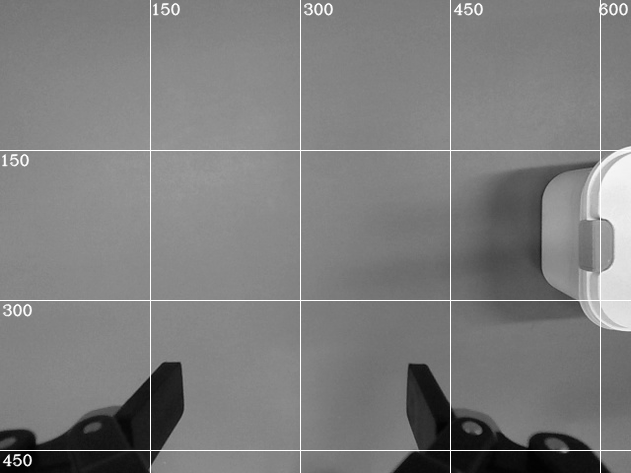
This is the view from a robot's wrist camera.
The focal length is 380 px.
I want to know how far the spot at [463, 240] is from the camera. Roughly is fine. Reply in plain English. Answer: About 627 mm from the camera.
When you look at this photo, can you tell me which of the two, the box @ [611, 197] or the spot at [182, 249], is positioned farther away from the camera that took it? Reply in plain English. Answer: Probably the spot at [182, 249].
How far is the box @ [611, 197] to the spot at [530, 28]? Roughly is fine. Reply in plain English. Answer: The distance is about 297 mm.
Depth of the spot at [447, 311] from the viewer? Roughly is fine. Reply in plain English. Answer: Approximately 645 mm.
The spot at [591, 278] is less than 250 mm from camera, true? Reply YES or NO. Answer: NO.
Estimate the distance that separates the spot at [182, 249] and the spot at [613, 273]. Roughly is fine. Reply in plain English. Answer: Looks like 614 mm.
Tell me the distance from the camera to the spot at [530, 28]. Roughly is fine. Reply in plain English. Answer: Around 580 mm.
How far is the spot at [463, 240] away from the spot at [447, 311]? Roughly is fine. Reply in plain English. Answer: Just about 123 mm.
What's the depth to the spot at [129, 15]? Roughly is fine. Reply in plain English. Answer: Roughly 566 mm.
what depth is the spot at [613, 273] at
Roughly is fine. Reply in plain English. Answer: About 486 mm from the camera.
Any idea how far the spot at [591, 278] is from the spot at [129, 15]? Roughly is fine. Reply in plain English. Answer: Around 745 mm, point to point.
